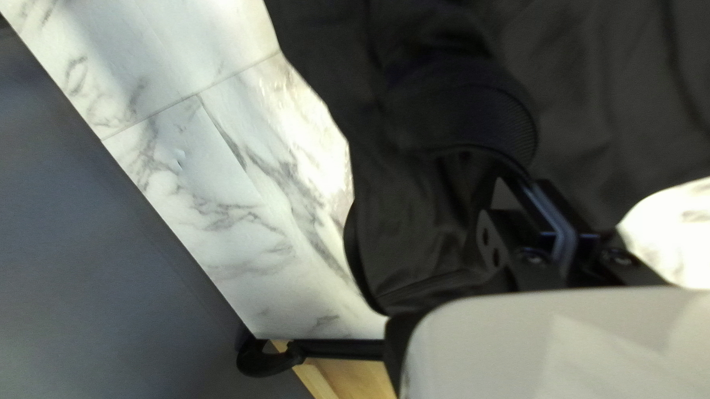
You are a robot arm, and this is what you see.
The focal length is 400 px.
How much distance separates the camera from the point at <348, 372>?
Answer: about 52 centimeters
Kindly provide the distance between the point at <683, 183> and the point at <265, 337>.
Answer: about 47 centimeters
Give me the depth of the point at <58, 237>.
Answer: about 39 centimeters
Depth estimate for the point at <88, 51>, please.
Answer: about 35 centimeters
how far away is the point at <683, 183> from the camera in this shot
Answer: about 23 centimeters
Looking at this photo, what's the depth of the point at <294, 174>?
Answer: about 35 centimeters
